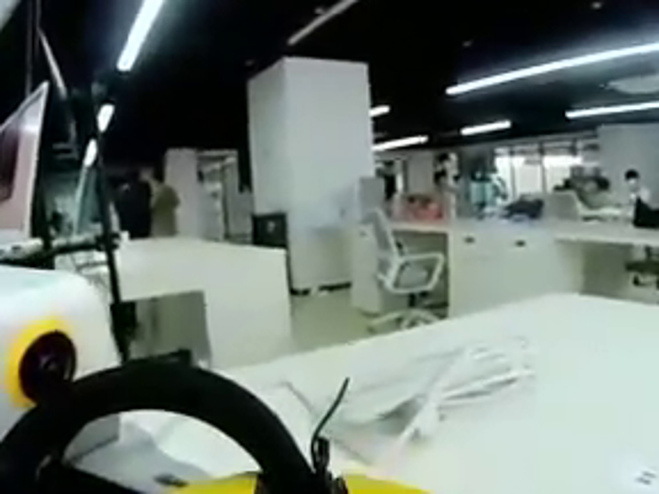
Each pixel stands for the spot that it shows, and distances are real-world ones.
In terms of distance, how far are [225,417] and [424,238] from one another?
10.905ft

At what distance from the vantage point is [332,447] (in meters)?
0.38

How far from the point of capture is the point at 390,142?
5.32 meters

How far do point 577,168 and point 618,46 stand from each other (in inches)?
58.84

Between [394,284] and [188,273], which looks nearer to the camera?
[188,273]

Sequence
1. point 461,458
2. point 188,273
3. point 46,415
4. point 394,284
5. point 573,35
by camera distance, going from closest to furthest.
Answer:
point 46,415
point 461,458
point 188,273
point 394,284
point 573,35

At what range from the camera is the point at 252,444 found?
0.337ft

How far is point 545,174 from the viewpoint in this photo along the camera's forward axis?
485.2 centimetres

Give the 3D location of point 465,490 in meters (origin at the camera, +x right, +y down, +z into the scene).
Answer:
(0.098, 0.170, 0.301)

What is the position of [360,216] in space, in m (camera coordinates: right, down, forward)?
(0.241, -0.242, 3.773)

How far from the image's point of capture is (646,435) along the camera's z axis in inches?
12.91

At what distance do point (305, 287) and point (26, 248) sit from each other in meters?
3.57

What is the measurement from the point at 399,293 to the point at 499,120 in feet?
9.57

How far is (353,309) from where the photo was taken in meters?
3.77

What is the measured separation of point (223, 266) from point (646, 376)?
174.8 cm

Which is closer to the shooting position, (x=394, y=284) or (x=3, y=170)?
(x=3, y=170)

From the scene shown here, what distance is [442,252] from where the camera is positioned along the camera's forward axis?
10.603 ft

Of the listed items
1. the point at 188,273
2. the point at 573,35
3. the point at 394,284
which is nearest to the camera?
the point at 188,273

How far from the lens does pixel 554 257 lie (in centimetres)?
236.3

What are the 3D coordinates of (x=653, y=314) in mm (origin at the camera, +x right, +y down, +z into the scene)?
(568, 110, 703)

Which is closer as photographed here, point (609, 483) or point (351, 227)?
point (609, 483)

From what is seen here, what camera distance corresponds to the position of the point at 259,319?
205.4cm

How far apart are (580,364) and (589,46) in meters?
4.37
